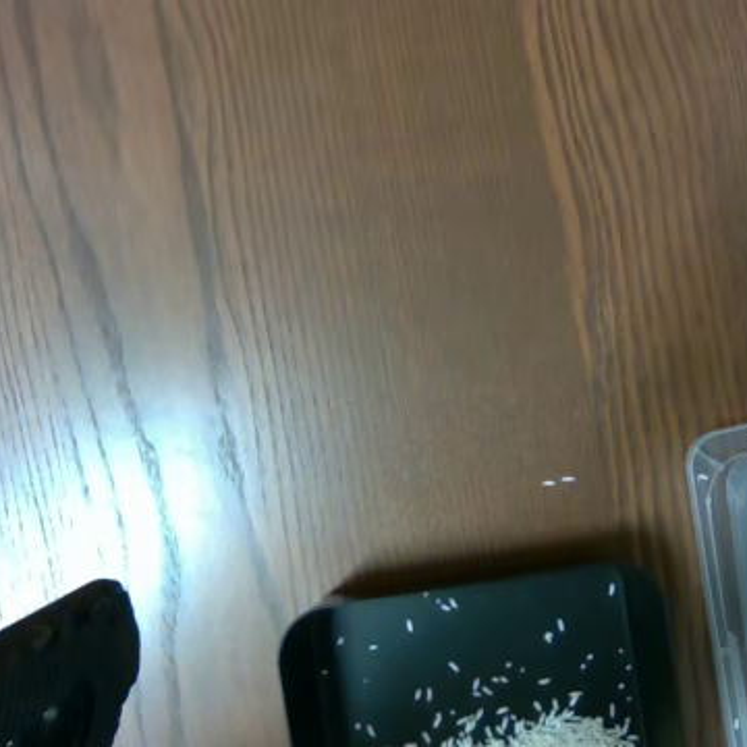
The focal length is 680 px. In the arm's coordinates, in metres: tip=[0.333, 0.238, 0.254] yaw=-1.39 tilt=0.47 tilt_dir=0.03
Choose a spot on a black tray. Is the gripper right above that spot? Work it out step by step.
Black tray: pixel (484, 623)
Spot straight below the gripper: (411, 443)
Offset right in the picture ~ 0.040 m
Offset up in the picture ~ -0.097 m
Picture right, in the arm's axes = (cos(yaw), sin(yaw)) = (cos(-1.39), sin(-1.39)) = (0.180, -0.984)
Picture up, in the arm's axes = (-sin(yaw), cos(yaw)) = (0.984, 0.180)
Move = offset right * picture right + offset up * picture up = 0.040 * (0.180, -0.984) + (-0.097) * (0.984, 0.180) = (-0.088, -0.057) m
Goal = tip + move = (0.333, 0.238) + (-0.088, -0.057) = (0.245, 0.181) m
Length of the move = sqrt((-0.088)**2 + (-0.057)**2) = 0.105 m
Lined up (within 0.02 m)? 0.105 >= 0.02, so no
